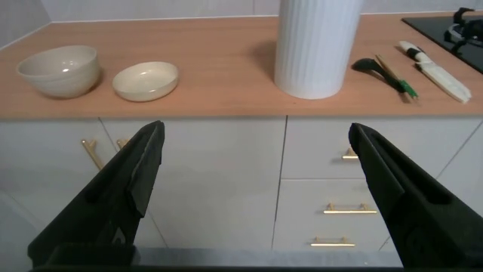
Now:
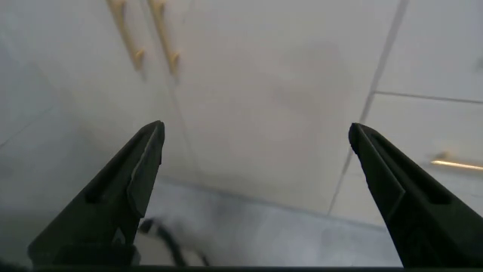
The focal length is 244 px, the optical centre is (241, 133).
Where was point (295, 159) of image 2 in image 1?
[241, 217]
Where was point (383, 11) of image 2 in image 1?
[273, 143]
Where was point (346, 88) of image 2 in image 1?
[263, 177]
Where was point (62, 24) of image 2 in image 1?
[40, 156]
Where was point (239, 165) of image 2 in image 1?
[199, 227]
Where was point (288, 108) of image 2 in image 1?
[229, 190]
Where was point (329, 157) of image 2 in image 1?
[263, 213]
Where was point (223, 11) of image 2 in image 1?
[177, 146]
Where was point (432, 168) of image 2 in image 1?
[327, 209]
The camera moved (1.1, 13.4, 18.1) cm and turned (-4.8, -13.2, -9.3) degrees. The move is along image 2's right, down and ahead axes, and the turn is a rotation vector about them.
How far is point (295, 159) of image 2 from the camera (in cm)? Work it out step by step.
Match in image 1: (241, 217)
Lens distortion: small
Without the rotation = (241, 217) rotated by (4.8, 13.2, 9.3) degrees = (285, 200)
Disparity in y = 200 − 159 = 41 px
Pixels from centre = 200 − 133 = 67 px
Depth = (focal length × move down − pixels from centre × move ahead) ÷ disparity = (244 × 13.4 − 67 × 18.1) ÷ 41 = (3269.6 − 1212.7) ÷ 41 = 2056.9 ÷ 41 = 50.2 cm
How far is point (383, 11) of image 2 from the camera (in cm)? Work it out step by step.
Match in image 1: (273, 143)
Lens distortion: small
Without the rotation = (273, 143) rotated by (4.8, 13.2, 9.3) degrees = (332, 133)
Disparity in y = 133 − 11 = 122 px
Pixels from centre = 133 − 133 = 0 px
Depth = (focal length × move down − pixels from centre × move ahead) ÷ disparity = (244 × 13.4 − 0 × 18.1) ÷ 122 = (3269.6 − 0) ÷ 122 = 3269.6 ÷ 122 = 26.8 cm
